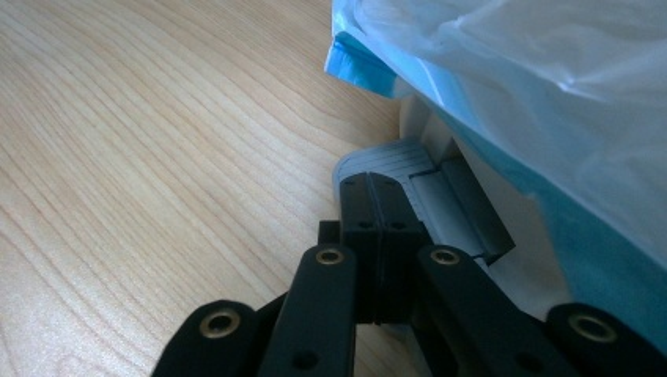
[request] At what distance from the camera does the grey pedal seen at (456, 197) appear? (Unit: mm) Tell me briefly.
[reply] Approximately 98 mm.
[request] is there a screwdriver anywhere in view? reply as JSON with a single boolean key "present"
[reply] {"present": false}
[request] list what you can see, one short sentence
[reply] A black gripper, a grey pedal-like part, a white body behind it, white and blue plastic, and a wood-grain surface.
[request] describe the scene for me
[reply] A black two-fingered gripper reaches in from the bottom, with its closed tips over a grey, pedal-like part on a pale wood-grain surface. White and blue plastic film hangs over a white object on the right. The left side is mostly bare surface.
